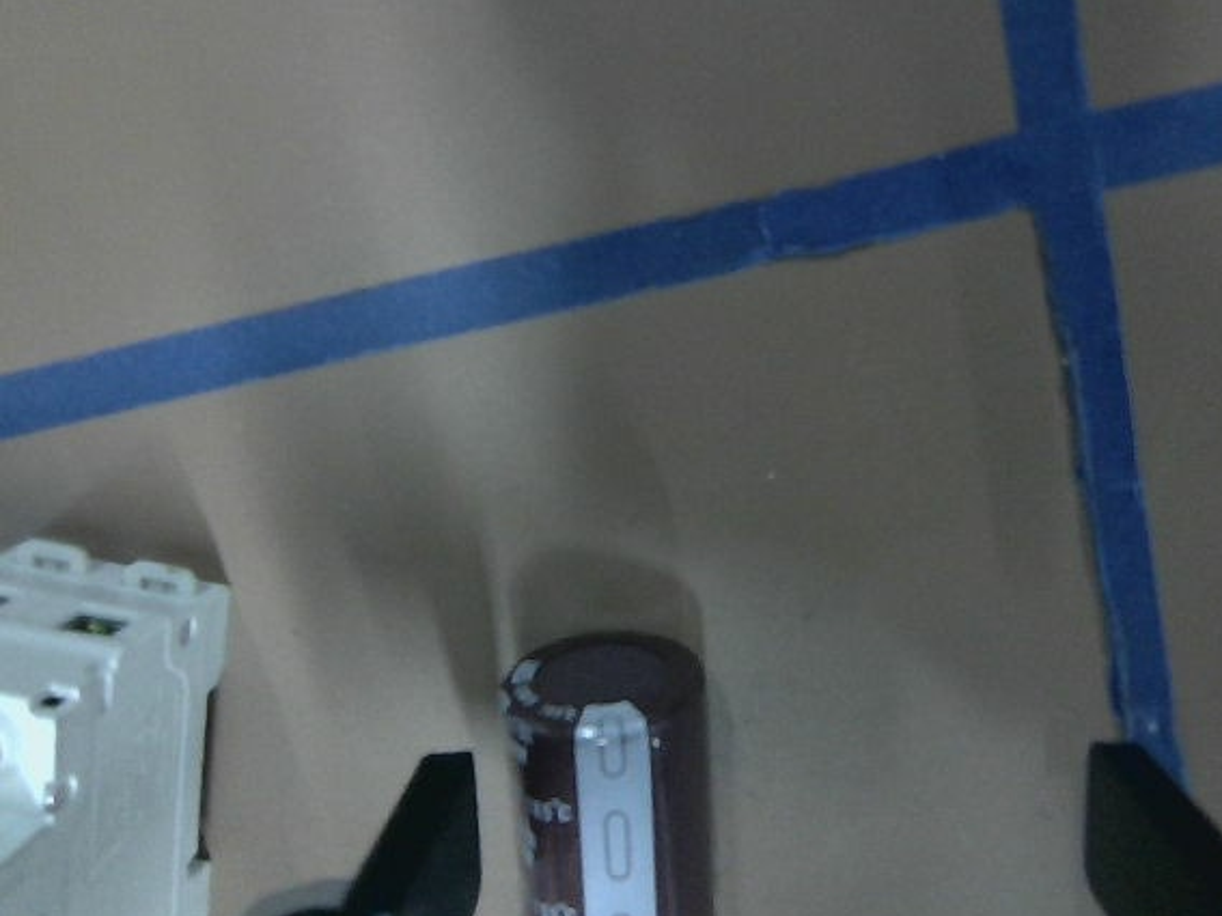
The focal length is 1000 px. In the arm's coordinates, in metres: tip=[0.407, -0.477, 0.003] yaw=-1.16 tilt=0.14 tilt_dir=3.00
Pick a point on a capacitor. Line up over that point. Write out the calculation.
Capacitor: pixel (606, 705)
Going straight down, the gripper lands at: (772, 754)
Offset right in the image ≈ -0.023 m
Offset up in the image ≈ 0.019 m
Image right, in the arm's axes = (cos(yaw), sin(yaw)) = (cos(-1.16), sin(-1.16)) = (0.399, -0.917)
Image up, in the arm's axes = (-sin(yaw), cos(yaw)) = (0.917, 0.399)
Move = offset right × image right + offset up × image up = -0.023 × (0.399, -0.917) + 0.019 × (0.917, 0.399) = (0.008, 0.029) m
Target = tip + move = (0.407, -0.477) + (0.008, 0.029) = (0.415, -0.448) m
Length of the move = √(0.008² + 0.029²) = 0.030 m
Lined up to begin with (within 0.02 m)? 0.030 ≥ 0.02, so no
